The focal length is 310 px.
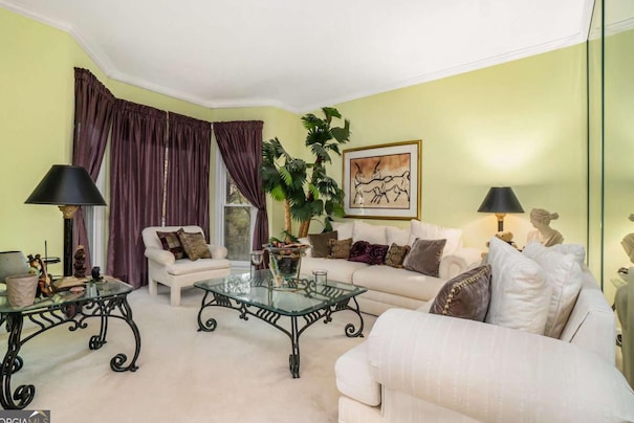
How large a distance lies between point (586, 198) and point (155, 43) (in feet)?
14.7

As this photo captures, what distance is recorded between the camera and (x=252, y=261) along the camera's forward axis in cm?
286

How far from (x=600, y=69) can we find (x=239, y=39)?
297 centimetres

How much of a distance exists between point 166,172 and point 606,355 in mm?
4669

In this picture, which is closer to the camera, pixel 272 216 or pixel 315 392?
pixel 315 392

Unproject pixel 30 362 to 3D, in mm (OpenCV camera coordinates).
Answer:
(-1954, 1034, 2115)

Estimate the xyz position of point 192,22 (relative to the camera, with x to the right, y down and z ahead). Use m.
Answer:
(-1.13, -1.71, 2.77)

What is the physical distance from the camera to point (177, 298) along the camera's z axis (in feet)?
11.0

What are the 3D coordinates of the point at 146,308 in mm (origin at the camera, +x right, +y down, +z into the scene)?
(-1811, 1027, 3270)

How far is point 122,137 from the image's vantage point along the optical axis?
153 inches

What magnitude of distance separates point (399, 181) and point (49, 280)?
3567 mm

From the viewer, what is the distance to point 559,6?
2.48 metres

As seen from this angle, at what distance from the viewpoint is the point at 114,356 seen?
85.0 inches

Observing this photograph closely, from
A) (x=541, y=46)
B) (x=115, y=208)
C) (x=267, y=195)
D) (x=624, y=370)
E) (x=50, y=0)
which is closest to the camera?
(x=624, y=370)

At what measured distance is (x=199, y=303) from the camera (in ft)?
11.4

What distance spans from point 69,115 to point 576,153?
491 centimetres

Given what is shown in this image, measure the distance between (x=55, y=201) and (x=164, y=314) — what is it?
1526 millimetres

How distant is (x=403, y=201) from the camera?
3.98 metres

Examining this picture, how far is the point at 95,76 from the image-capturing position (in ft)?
11.0

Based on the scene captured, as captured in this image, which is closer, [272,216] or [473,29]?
[473,29]

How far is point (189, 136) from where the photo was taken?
4.55 m

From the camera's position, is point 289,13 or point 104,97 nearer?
point 289,13

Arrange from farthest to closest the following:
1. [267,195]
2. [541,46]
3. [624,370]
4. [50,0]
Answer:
[267,195] > [541,46] > [50,0] > [624,370]
